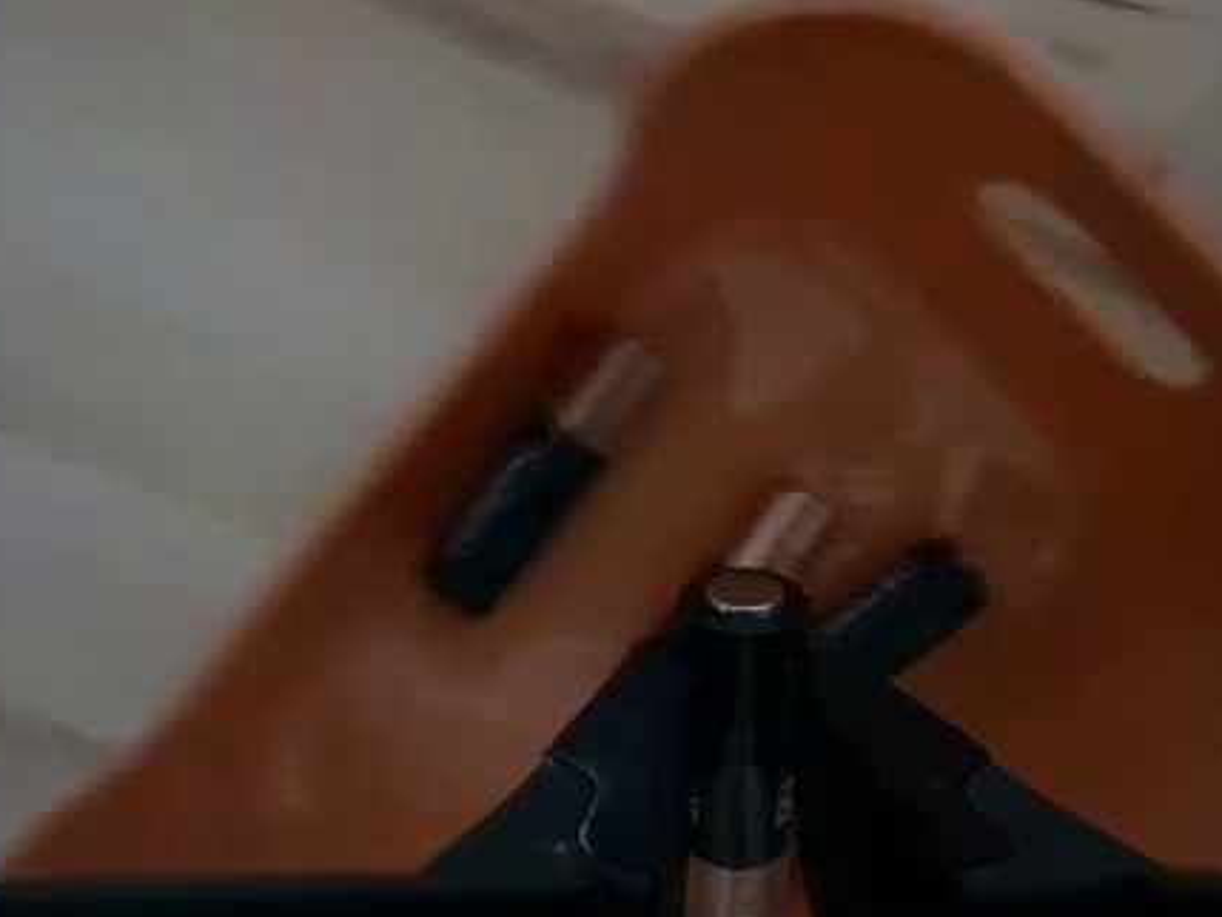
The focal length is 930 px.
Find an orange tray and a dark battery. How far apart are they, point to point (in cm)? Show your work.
Orange tray: pixel (1186, 519), depth: about 15.2 cm
Dark battery: pixel (559, 448), depth: about 14.8 cm
Offset across the image: about 10.4 cm
Depth offset = 15.2 - 14.8 = 0.4 cm
Distance = sqrt(offset across the image^2 + depth offset^2) = sqrt(10.4^2 + 0.4^2) = 10.4 cm
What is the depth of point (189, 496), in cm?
15.5
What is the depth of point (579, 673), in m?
0.16
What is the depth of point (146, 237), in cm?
14.7
